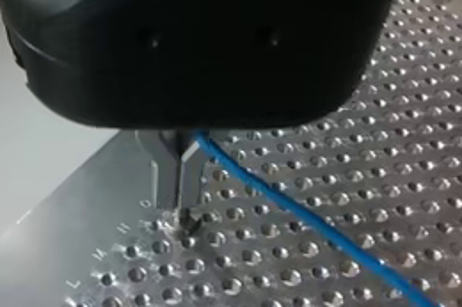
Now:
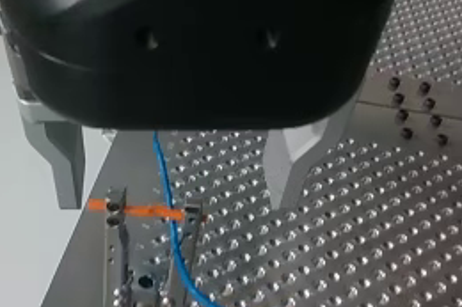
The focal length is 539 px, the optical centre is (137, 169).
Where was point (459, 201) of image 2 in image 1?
out of view
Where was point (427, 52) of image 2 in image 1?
out of view
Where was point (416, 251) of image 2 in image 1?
out of view
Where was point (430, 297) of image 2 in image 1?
out of view
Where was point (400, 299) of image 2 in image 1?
out of view
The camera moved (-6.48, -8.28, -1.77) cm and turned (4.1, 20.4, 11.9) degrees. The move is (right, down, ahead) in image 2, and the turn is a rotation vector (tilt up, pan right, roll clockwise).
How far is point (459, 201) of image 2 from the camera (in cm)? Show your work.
Same point in image 1: out of view, so can't triangulate
Depth ≈ 43.2 cm
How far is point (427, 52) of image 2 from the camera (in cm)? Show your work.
Same point in image 1: out of view, so can't triangulate
Depth ≈ 61.8 cm
